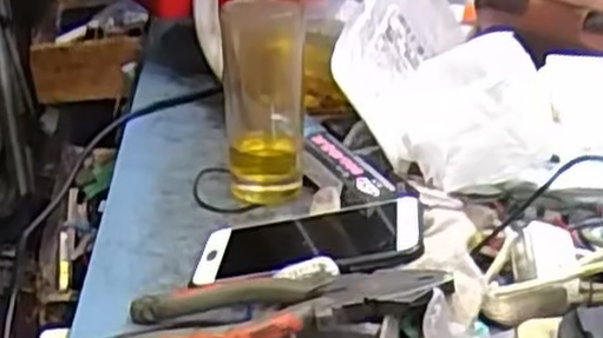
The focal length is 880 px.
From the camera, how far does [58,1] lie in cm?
158.2

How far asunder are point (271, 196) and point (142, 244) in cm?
13.3

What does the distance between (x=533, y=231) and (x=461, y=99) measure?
13.5 cm

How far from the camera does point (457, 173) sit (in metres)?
0.70

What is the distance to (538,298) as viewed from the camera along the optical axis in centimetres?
53.4

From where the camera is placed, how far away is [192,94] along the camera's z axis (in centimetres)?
91.7

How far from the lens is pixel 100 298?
0.57m

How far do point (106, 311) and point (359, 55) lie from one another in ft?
1.10

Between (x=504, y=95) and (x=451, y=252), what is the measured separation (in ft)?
0.65

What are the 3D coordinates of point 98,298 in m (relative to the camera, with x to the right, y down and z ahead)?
(-0.132, 0.085, 0.575)

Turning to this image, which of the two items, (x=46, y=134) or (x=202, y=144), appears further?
(x=46, y=134)

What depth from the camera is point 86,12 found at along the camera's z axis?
1508 millimetres

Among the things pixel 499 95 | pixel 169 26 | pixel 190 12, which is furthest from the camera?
pixel 169 26

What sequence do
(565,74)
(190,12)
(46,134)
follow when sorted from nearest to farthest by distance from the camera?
(565,74) → (190,12) → (46,134)

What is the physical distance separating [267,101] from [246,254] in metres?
0.19

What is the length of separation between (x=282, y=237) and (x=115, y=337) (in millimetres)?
159

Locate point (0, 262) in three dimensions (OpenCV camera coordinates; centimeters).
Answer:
(-63.8, 19.8, 188.1)

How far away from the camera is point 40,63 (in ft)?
4.42

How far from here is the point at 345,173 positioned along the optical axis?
2.336ft

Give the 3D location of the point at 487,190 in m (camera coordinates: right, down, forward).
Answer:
(0.151, 0.017, 0.702)

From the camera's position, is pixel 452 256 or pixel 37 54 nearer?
pixel 452 256

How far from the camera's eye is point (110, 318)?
1.807 feet

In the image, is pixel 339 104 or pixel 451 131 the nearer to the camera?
pixel 451 131
